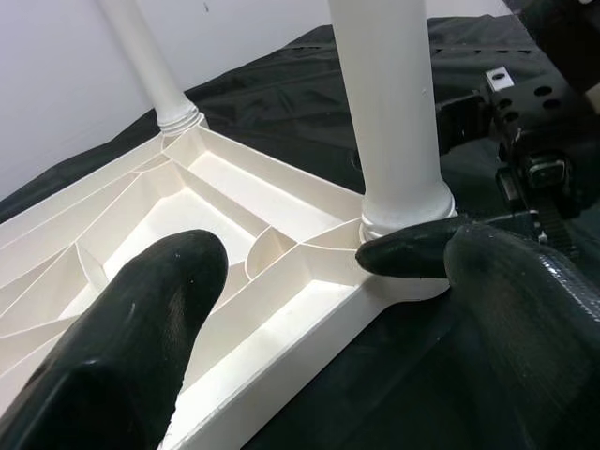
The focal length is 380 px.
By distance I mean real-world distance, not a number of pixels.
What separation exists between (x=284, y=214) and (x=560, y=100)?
18.5cm

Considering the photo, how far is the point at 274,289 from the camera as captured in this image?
0.216 m

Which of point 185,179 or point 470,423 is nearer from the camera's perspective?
point 470,423

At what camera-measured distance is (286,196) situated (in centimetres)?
30.3

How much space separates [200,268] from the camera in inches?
3.30

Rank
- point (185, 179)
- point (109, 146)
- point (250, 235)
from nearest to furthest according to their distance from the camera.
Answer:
point (250, 235) < point (185, 179) < point (109, 146)

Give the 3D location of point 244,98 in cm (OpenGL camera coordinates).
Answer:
(-7.5, 15.9, -48.1)

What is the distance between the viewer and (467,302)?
0.090 meters

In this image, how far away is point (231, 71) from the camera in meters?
0.584

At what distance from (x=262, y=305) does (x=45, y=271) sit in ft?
0.572

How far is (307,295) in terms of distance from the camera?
0.723 feet

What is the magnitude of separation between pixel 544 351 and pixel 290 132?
345 mm

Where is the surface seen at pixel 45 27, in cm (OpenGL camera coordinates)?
(-30.2, 23.0, -44.4)

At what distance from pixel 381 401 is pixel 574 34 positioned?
0.161m

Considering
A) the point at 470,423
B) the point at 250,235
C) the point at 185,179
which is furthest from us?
the point at 185,179

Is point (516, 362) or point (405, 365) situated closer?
point (516, 362)

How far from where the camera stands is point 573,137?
13.7 cm

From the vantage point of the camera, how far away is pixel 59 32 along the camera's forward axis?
0.452m

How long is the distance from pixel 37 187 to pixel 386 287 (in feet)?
1.450

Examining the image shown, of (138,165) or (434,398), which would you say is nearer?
(434,398)

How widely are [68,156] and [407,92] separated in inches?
19.27

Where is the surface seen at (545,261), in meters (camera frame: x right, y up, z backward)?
(0.042, -0.006, -0.066)

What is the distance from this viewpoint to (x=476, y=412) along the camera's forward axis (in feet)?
0.525
